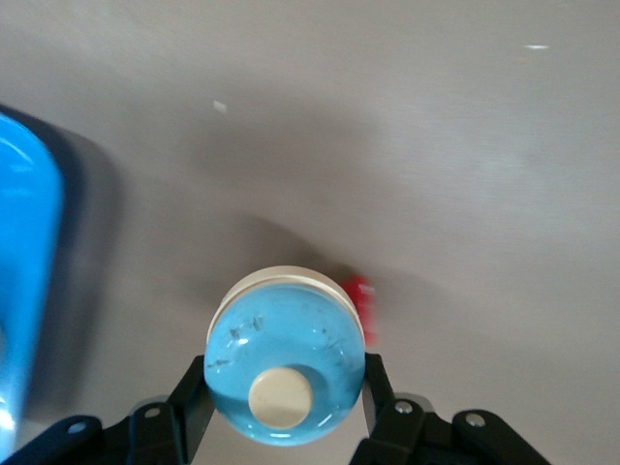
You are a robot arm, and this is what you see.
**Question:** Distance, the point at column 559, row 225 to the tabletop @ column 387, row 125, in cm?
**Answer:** It's about 10.9 centimetres.

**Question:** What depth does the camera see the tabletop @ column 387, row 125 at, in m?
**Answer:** About 0.204 metres.

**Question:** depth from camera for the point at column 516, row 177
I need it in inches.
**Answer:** 7.9 inches or so.

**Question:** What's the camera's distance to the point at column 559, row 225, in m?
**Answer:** About 0.204 metres.

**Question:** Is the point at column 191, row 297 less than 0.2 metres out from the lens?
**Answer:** no

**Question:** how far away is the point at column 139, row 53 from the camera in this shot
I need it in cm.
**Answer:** Roughly 21.1 centimetres from the viewpoint.

